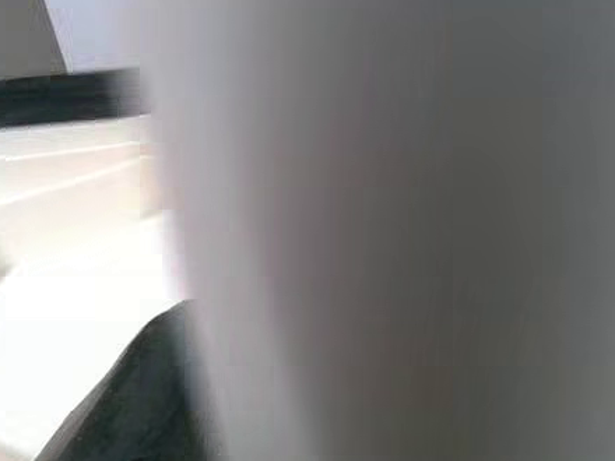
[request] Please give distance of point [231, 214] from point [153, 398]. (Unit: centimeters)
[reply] Around 2.3 centimeters.
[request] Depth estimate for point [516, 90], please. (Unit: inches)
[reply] Around 1.9 inches.
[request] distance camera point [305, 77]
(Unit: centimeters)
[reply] Around 4.8 centimeters.
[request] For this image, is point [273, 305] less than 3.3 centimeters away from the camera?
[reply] Nope.
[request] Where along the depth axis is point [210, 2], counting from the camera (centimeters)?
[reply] Around 6.4 centimeters.
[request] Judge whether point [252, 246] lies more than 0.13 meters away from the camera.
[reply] Nope.
